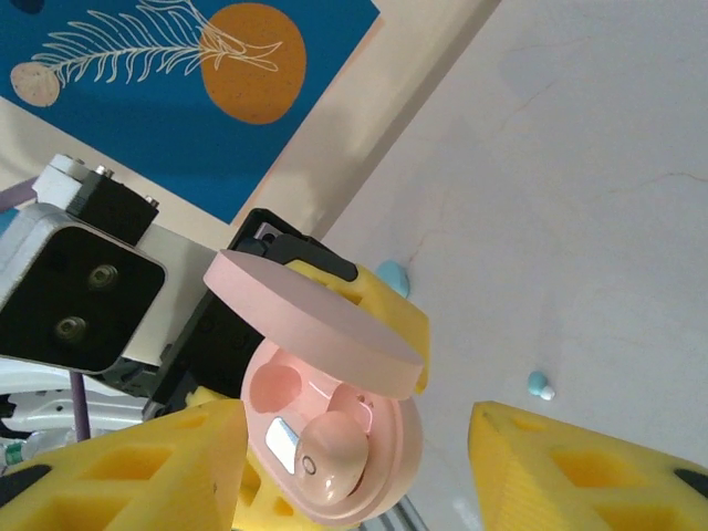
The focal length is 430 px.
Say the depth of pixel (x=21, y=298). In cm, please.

12 centimetres.

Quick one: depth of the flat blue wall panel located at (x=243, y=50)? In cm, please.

61 centimetres.

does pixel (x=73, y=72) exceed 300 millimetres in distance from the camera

Yes.

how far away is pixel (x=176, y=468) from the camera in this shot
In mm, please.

63 millimetres.

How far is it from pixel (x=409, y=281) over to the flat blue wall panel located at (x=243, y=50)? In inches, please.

16 inches.

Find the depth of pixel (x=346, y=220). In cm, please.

72 centimetres.

